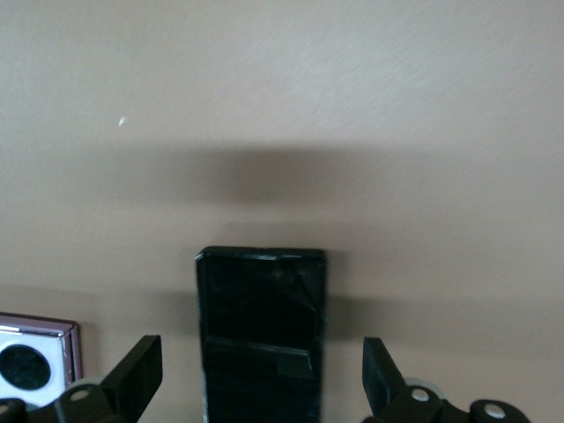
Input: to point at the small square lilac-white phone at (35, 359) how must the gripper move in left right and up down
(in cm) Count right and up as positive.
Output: -13.7, -2.6
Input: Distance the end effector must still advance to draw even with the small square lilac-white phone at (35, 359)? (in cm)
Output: 3.4
